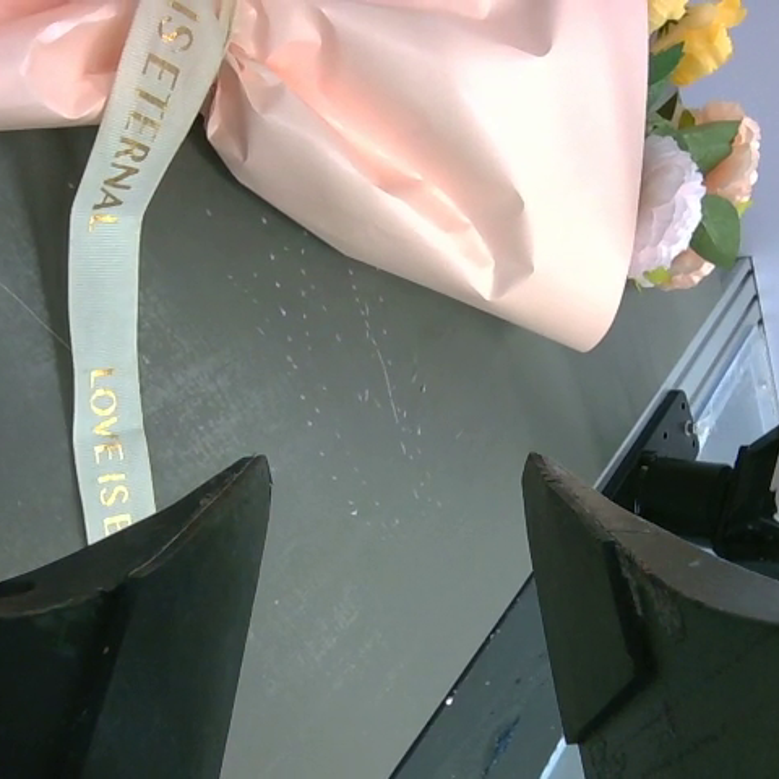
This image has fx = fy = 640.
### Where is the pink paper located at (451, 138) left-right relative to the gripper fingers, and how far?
20mm to the right

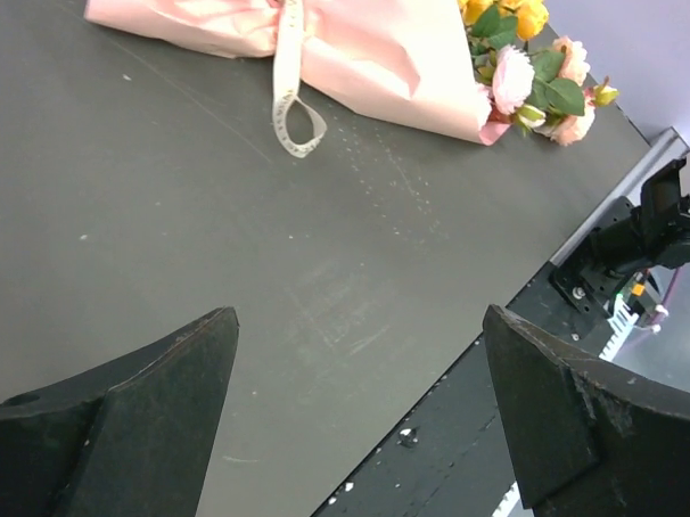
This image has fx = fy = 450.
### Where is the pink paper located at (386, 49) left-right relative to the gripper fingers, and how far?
25mm to the right

